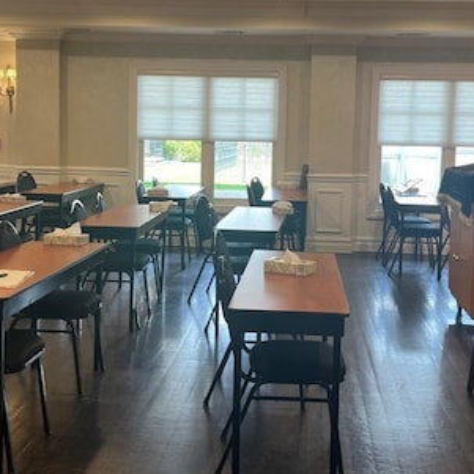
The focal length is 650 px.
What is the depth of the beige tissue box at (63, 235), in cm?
405.5
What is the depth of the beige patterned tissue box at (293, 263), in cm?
336.9
